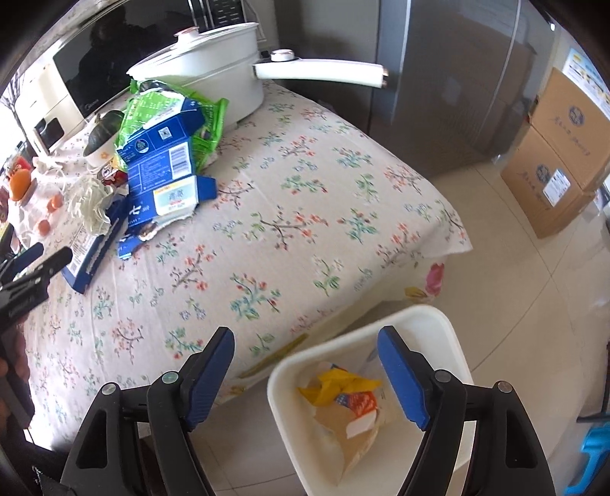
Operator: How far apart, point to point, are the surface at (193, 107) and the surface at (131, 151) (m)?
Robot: 0.114 m
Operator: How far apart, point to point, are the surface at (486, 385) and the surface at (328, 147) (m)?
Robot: 0.642 m
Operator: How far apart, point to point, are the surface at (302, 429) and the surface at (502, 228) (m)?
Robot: 0.819 m
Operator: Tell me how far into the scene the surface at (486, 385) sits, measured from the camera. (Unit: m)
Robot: 0.409 m
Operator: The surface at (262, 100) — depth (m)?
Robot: 0.353 m
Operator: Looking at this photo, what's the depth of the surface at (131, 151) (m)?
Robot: 0.231 m
